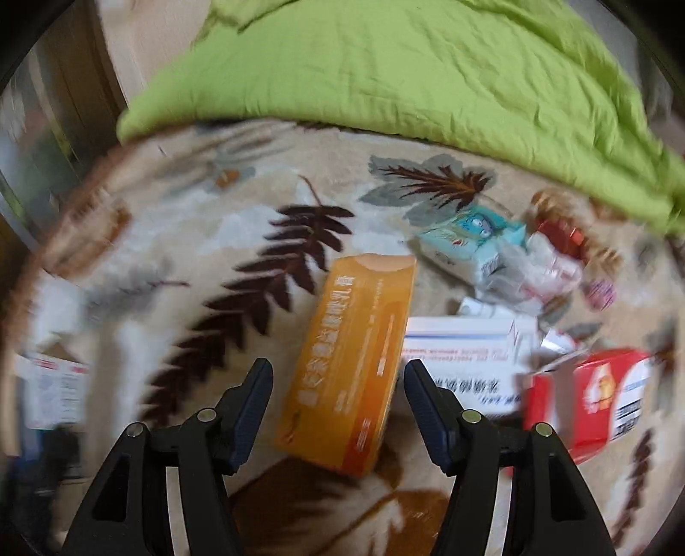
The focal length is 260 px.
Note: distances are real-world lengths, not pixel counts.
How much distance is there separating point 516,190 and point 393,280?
0.23 metres

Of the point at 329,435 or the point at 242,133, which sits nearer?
the point at 329,435

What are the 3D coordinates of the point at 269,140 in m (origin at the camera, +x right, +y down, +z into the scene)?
(-0.089, -0.200, 0.289)

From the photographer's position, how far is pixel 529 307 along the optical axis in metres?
0.13

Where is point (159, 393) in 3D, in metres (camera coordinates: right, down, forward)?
(-0.108, 0.059, 0.124)

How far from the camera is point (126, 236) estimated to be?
0.693 ft

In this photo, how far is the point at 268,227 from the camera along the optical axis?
190mm

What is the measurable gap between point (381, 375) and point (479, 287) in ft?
0.30

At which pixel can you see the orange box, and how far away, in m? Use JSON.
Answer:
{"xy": [355, 359], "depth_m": 0.110}

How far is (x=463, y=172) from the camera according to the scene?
0.808 ft

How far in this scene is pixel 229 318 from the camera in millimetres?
156

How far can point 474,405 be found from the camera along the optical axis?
0.349ft

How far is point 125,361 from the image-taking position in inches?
5.45

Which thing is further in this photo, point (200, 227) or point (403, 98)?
point (403, 98)

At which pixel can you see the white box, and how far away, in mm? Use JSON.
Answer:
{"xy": [466, 355], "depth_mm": 115}

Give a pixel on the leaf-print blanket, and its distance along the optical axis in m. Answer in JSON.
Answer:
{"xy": [206, 239], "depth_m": 0.186}

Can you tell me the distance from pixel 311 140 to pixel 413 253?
0.21 m

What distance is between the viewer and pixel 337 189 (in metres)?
0.23

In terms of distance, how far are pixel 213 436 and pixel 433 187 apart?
0.848ft

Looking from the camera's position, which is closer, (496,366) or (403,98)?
(496,366)
